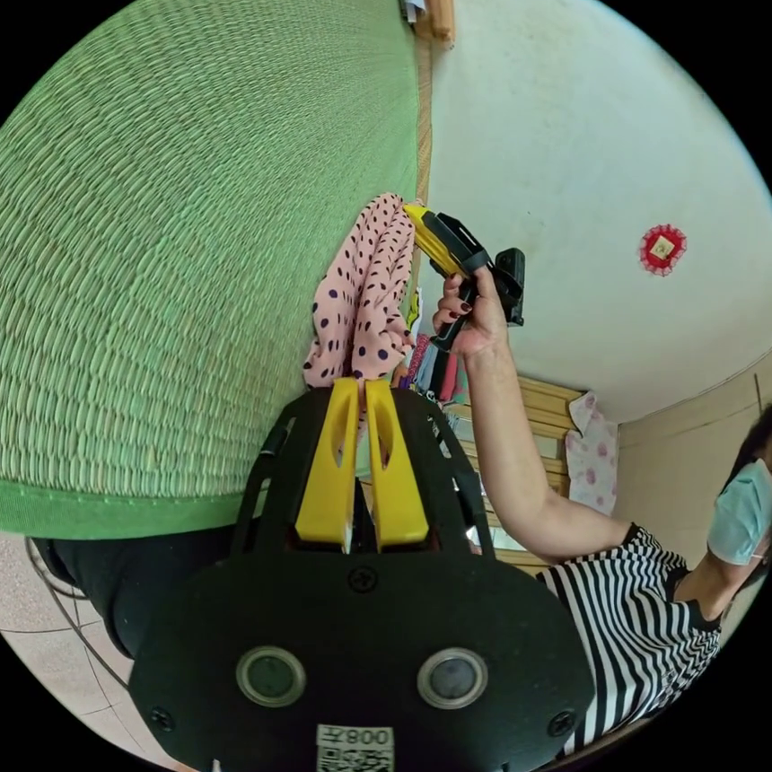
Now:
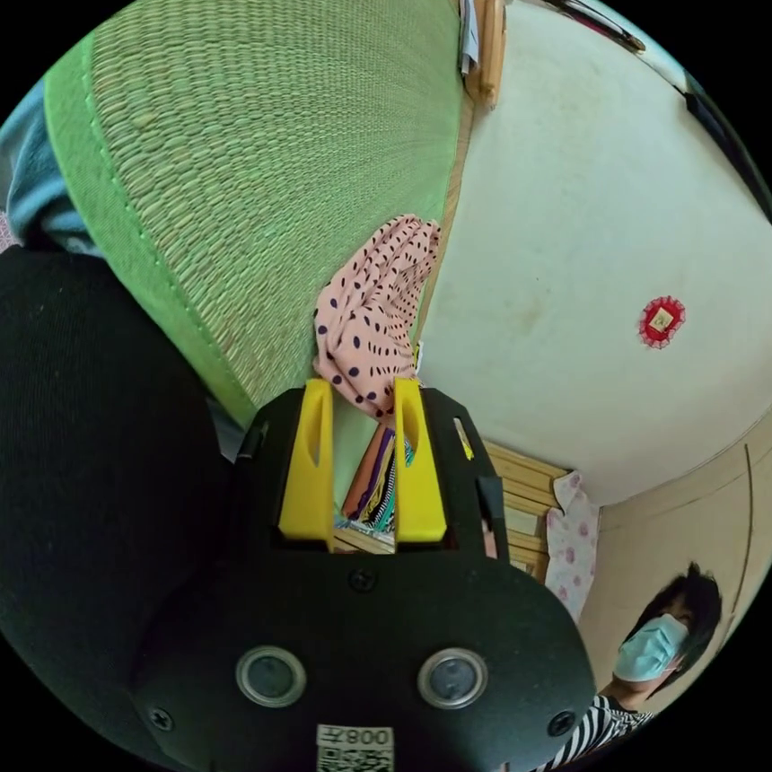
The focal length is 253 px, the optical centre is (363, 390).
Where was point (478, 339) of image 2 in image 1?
hidden
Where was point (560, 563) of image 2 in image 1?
[582, 484]
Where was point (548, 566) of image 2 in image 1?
[570, 488]
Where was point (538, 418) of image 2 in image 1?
[546, 346]
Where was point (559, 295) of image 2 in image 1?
[553, 225]
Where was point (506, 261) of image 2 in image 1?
[493, 196]
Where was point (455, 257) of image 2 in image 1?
[438, 199]
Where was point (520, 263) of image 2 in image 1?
[508, 196]
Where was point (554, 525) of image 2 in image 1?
[573, 447]
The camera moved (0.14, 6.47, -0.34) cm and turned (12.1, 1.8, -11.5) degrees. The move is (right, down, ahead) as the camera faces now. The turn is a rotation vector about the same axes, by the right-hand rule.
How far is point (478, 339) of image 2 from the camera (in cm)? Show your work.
In image 1: hidden, so can't triangulate
Depth ≈ 116.3 cm
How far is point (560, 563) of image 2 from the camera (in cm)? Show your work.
In image 1: (582, 484)
Lens distortion: too large to triangulate
Depth ≈ 125.3 cm
